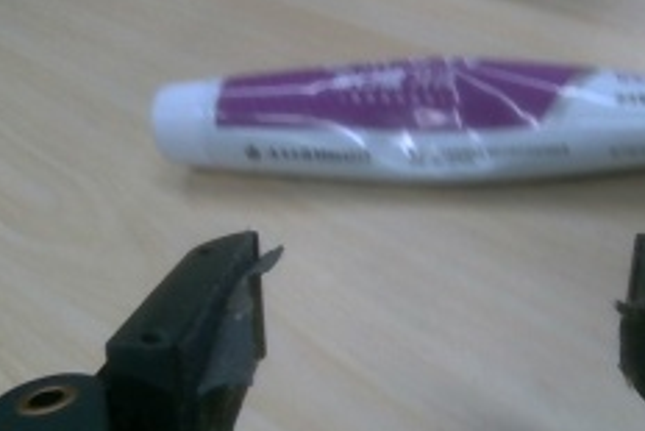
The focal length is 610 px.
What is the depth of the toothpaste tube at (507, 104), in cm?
17.7
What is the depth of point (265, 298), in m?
0.179
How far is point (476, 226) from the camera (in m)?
0.181
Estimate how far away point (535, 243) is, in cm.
17.5
